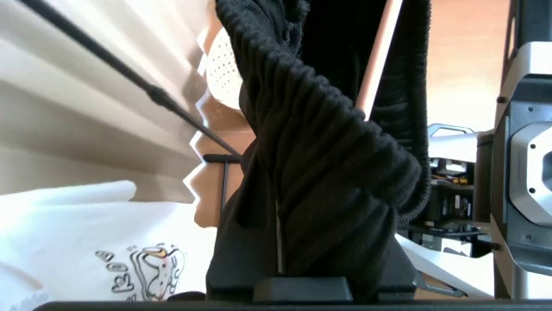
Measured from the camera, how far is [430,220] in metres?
1.015

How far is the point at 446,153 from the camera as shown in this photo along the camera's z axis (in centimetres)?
102.0

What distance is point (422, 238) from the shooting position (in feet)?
3.235

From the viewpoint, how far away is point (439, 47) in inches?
52.13

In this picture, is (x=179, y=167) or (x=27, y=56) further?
(x=179, y=167)

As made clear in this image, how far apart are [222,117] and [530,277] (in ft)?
4.178

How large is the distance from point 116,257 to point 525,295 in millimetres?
636

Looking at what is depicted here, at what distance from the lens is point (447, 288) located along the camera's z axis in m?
0.962

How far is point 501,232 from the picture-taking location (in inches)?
15.42

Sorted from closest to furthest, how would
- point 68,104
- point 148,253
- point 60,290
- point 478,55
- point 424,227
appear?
1. point 60,290
2. point 148,253
3. point 68,104
4. point 424,227
5. point 478,55

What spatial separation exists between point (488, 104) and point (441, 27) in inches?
17.05

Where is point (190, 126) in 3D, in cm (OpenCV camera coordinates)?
(-42.1, -13.3, 136.1)

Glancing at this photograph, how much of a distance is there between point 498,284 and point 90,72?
0.997 m

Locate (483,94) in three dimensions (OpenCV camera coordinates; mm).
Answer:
(928, -264, 1250)

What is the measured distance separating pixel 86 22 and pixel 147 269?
65.8 cm

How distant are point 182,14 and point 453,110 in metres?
1.283

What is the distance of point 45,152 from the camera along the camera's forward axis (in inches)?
25.63

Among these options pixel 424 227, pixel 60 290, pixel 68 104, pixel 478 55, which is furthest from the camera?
pixel 478 55

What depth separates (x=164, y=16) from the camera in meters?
1.093

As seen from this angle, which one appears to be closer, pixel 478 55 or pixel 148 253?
pixel 148 253

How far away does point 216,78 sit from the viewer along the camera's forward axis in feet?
3.978

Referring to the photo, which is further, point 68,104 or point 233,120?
point 233,120

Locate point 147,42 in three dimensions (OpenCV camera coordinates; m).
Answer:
(-0.468, -0.403, 1.008)
